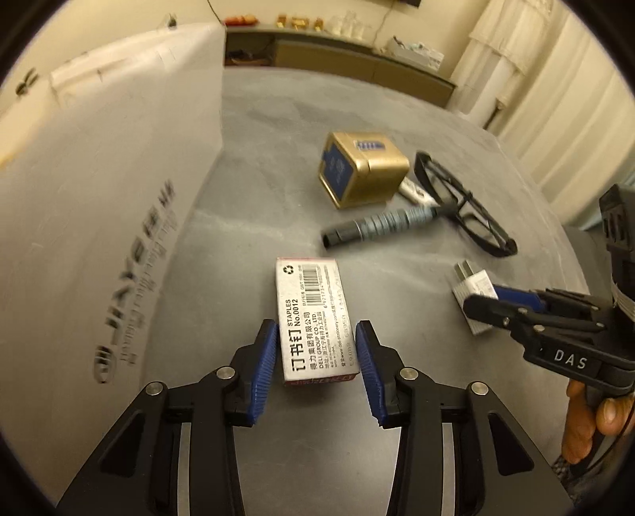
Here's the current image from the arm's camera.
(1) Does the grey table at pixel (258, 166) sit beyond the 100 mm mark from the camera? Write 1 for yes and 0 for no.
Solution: 1
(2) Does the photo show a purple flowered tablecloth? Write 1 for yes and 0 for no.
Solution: 0
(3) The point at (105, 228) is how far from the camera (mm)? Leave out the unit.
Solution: 64
